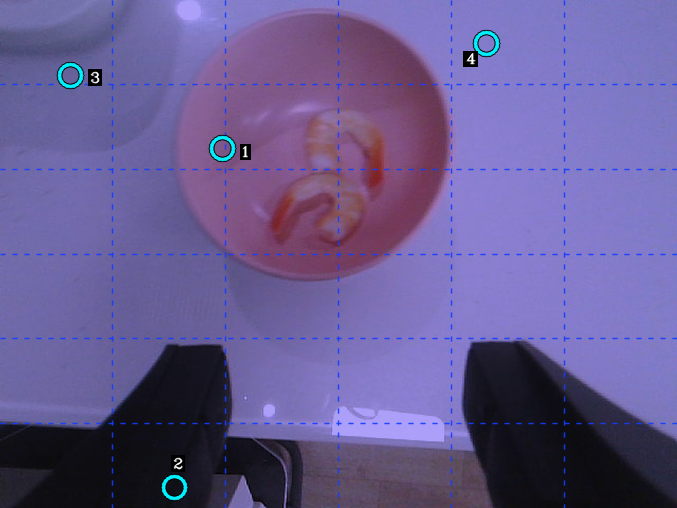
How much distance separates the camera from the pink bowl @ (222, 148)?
11.1 inches.
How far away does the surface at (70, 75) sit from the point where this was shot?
12.4 inches.
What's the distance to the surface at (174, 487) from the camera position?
3.2 inches.
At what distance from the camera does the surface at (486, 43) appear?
13.3 inches.
